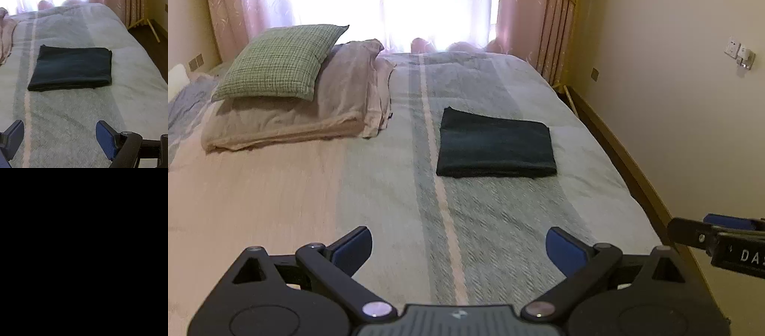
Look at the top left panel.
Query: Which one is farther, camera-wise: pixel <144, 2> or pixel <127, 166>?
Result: Pixel <144, 2>
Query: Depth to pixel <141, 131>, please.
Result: 52.9 centimetres
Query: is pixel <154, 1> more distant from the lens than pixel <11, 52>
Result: Yep
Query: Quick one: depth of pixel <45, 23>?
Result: 114.5 centimetres
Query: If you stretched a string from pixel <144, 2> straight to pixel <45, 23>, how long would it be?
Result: 145.6 centimetres
